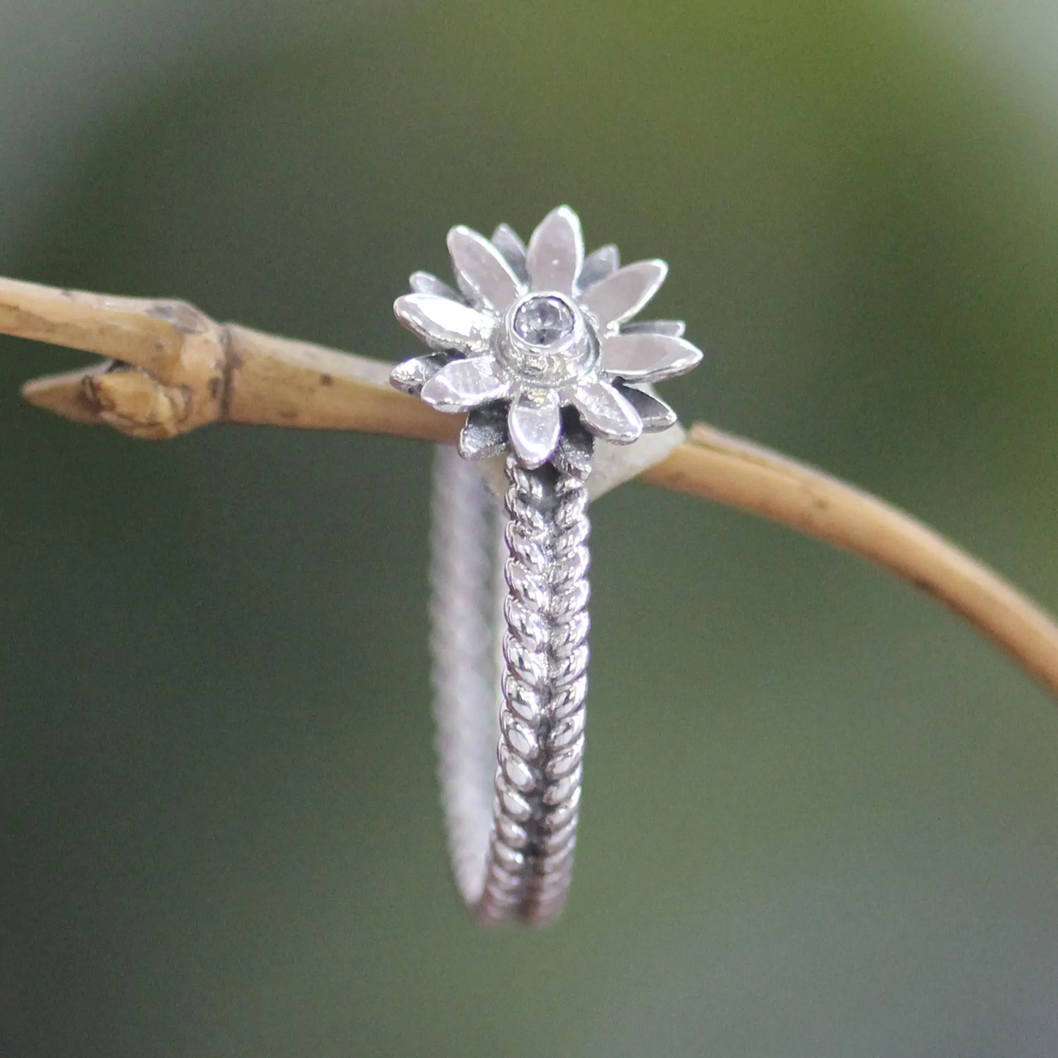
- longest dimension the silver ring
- 2.5 centimetres
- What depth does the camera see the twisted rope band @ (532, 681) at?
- 5.1 centimetres
